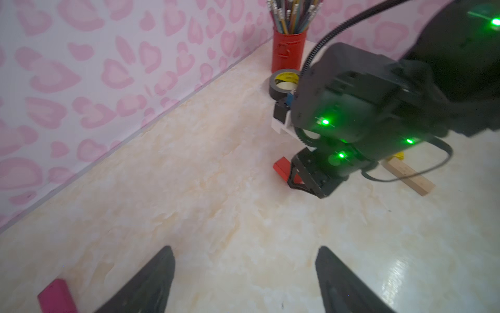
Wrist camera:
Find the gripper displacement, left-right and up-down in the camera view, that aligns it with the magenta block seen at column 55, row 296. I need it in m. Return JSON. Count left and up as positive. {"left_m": 0.290, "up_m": -0.214}
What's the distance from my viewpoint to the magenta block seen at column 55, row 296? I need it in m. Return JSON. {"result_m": 0.267}
